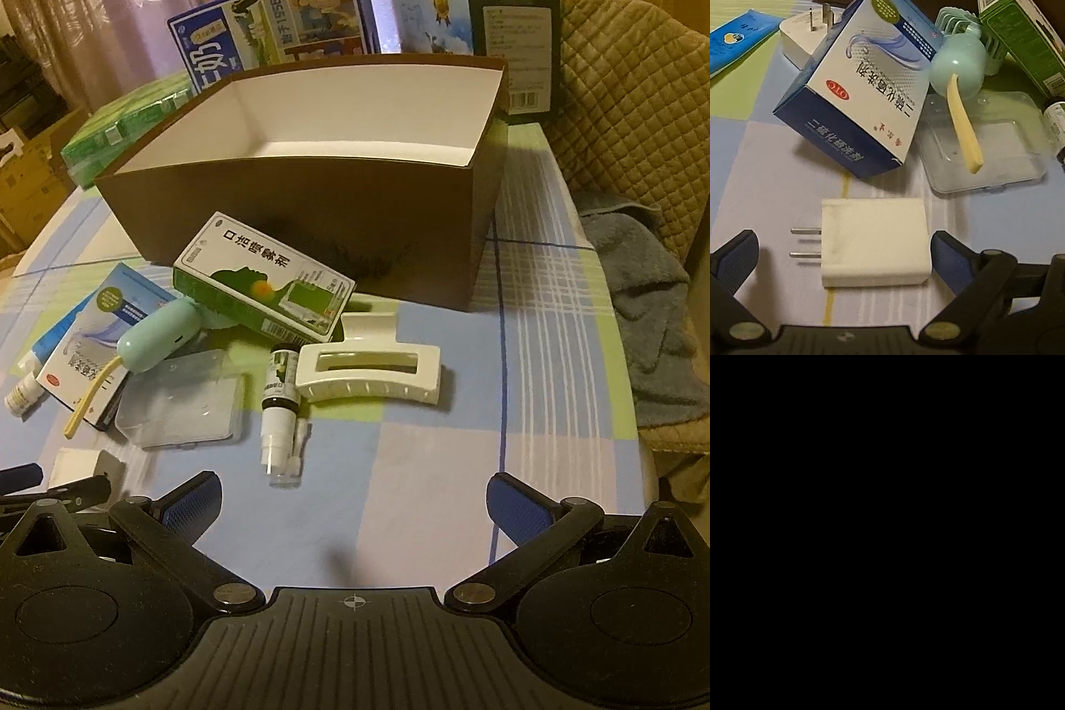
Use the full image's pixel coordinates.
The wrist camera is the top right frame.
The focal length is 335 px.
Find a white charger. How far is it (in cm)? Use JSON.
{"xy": [874, 248], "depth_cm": 14.7}
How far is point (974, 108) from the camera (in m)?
0.23
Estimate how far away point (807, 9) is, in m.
0.30
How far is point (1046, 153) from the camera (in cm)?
21.4
